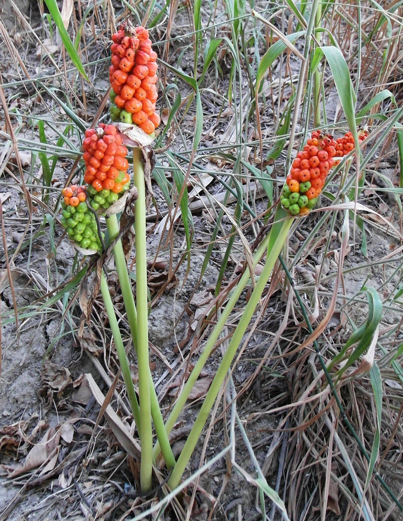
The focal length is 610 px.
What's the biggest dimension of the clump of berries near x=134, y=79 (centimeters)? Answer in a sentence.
The length of the clump of berries near x=134, y=79 is about 9 cm.
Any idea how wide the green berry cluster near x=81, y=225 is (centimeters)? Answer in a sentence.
A gripper closing on the green berry cluster near x=81, y=225 needs an opening of about 3 cm.
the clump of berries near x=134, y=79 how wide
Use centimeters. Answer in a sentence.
The real-world width of the clump of berries near x=134, y=79 is close to 4 cm.
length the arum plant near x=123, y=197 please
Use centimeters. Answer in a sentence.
The longest side of the arum plant near x=123, y=197 is approximately 40 cm.
